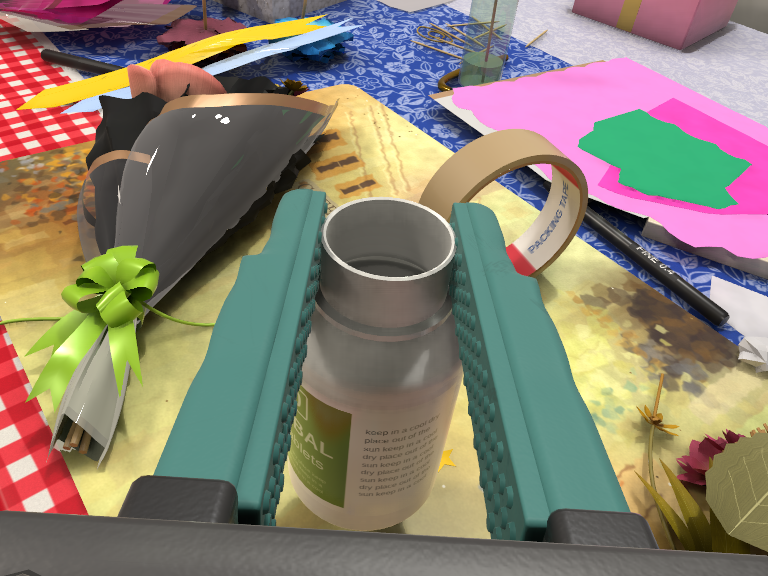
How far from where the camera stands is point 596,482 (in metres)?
0.084

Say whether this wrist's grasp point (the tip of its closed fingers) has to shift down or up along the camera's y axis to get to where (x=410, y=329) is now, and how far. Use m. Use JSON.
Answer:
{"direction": "down", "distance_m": 0.026}

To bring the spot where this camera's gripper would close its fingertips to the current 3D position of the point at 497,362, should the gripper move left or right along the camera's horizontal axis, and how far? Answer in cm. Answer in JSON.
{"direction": "right", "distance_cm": 1.8}

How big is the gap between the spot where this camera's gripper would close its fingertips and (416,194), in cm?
24.2

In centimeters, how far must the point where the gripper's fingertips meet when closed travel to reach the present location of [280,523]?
12.8

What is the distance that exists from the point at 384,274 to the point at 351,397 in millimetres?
49

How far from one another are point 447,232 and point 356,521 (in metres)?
0.095

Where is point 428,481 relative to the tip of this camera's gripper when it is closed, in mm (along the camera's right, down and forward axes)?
(13, 75, 25)

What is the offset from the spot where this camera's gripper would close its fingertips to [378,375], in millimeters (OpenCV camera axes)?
(-2, 37, -17)

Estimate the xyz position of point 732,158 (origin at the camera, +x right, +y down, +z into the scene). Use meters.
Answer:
(0.251, -0.093, 0.455)

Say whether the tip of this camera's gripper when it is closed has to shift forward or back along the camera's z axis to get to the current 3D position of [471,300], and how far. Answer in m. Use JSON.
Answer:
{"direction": "back", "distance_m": 0.041}

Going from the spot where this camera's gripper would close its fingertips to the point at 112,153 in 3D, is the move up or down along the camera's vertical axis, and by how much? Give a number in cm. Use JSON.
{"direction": "up", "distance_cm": 4.8}

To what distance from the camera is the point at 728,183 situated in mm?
427

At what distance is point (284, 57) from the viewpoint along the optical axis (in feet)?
1.803

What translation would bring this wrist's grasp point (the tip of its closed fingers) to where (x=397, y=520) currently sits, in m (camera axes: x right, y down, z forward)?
(0.003, 0.089, 0.029)

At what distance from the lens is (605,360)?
1.016 feet

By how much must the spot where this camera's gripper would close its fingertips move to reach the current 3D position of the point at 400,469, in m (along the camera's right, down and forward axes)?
(0.004, 0.067, 0.007)

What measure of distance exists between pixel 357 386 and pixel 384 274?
49mm

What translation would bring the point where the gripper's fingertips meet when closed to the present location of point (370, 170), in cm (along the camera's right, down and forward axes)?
(-1.0, -6.2, 25.3)

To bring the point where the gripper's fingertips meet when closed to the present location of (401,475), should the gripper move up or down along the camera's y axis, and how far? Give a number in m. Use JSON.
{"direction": "down", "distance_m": 0.069}
